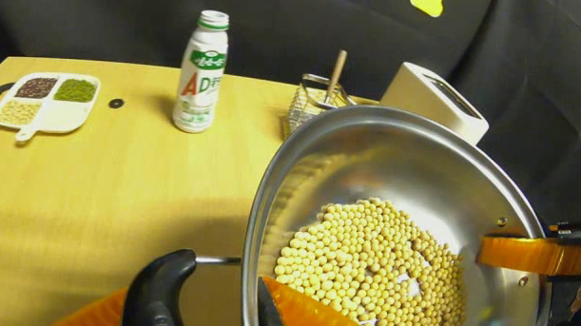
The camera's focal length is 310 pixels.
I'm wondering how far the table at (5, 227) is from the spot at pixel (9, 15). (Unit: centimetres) Around 51.7 centimetres
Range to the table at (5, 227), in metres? Around 0.213 metres
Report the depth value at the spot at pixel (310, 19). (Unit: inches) Around 26.8 inches
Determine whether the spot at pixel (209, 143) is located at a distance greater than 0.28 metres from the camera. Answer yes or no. Yes
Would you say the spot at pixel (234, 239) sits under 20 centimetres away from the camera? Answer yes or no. No
